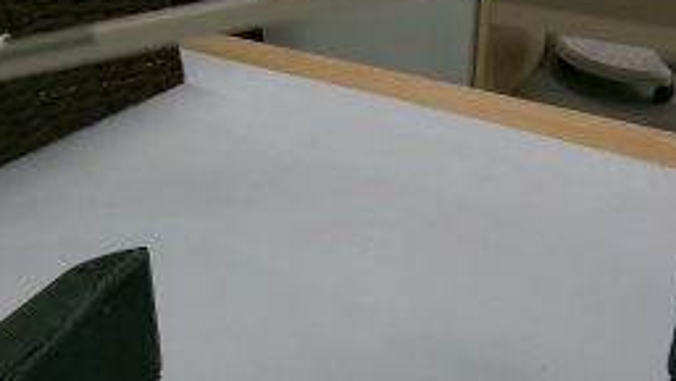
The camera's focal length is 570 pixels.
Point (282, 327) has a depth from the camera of 30.3 centimetres.
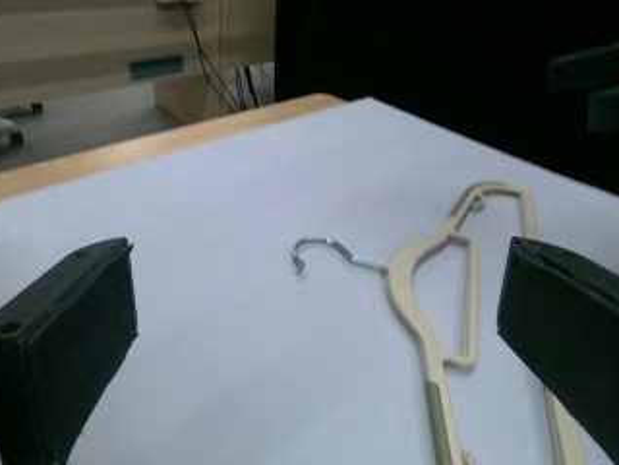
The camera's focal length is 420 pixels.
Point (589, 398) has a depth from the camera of 7.7 centimetres.
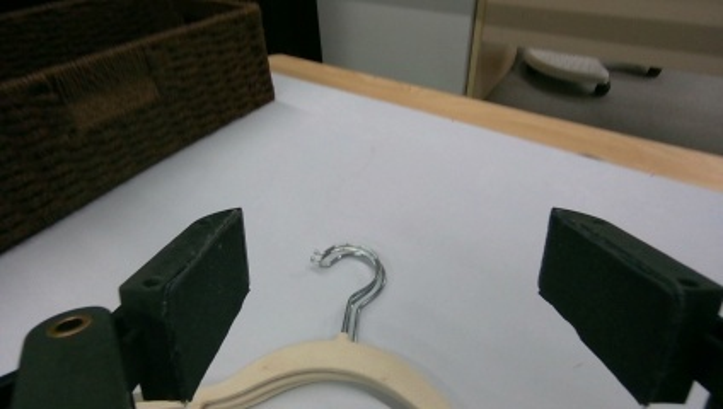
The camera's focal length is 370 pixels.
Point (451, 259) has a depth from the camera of 28.3 centimetres.
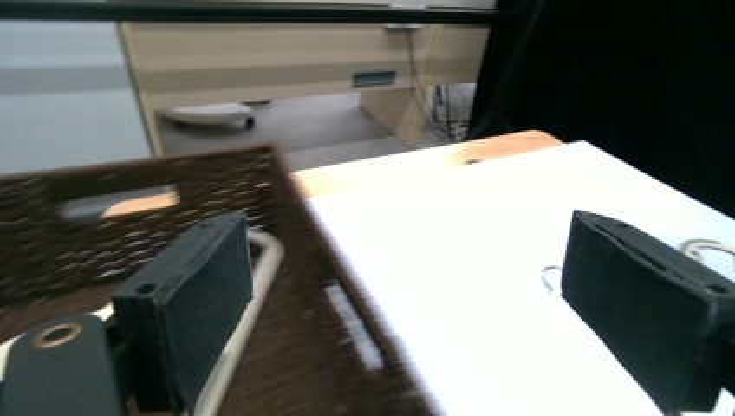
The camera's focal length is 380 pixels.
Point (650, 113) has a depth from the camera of 105.6 centimetres.
